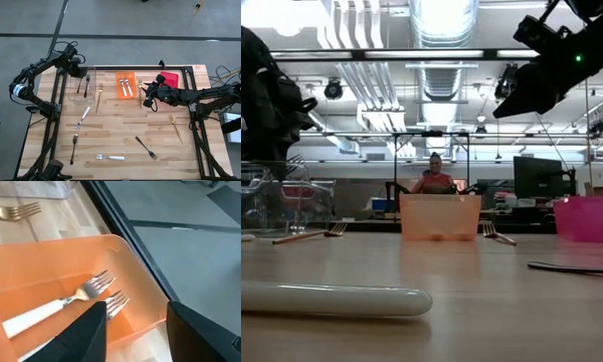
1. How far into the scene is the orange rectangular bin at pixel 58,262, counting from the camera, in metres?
0.34 meters
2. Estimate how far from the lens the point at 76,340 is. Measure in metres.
0.07 meters
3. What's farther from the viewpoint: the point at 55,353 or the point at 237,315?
the point at 237,315
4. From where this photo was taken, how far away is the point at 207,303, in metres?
1.97 meters
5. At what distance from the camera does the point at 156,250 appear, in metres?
2.08 meters
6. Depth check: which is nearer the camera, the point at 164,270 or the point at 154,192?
the point at 164,270
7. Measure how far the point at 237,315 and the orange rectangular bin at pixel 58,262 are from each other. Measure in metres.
1.97 meters
